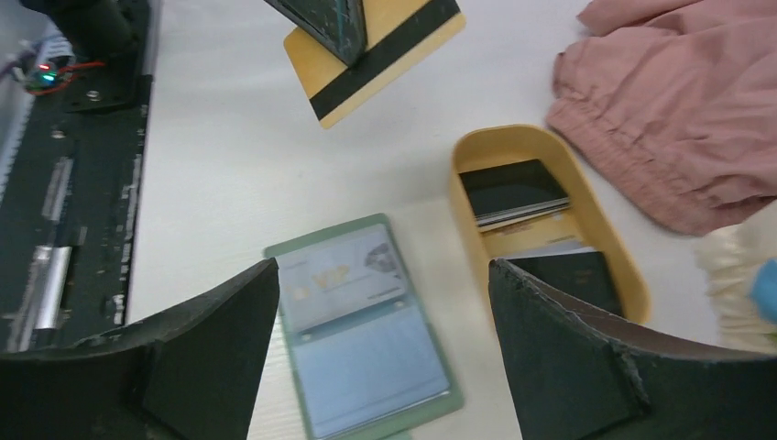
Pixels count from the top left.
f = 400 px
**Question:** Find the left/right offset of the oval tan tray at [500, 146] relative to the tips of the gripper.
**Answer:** 10.3 cm right.

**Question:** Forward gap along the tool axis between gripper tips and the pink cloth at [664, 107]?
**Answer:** 22.0 cm.

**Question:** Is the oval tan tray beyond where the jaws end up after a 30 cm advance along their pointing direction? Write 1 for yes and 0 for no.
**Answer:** 0

